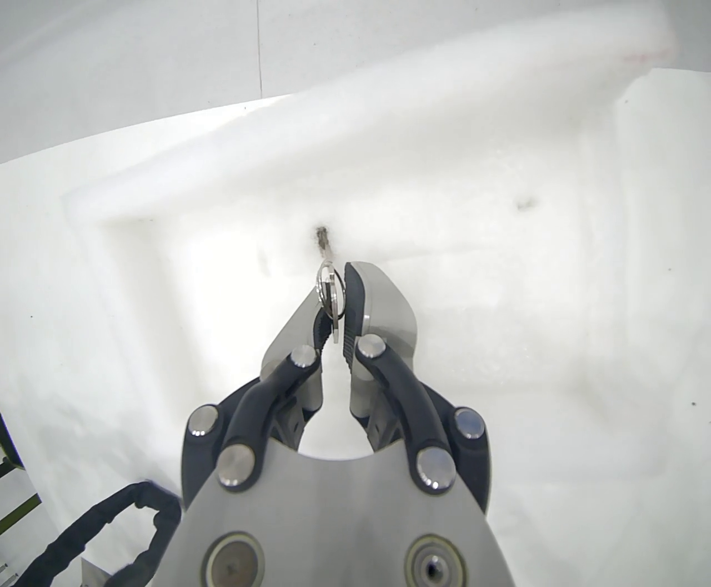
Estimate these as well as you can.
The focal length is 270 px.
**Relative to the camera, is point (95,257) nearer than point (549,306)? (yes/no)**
No

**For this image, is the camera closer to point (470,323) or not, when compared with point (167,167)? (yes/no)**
Yes

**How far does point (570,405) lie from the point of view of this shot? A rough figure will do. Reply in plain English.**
Close to 5in.

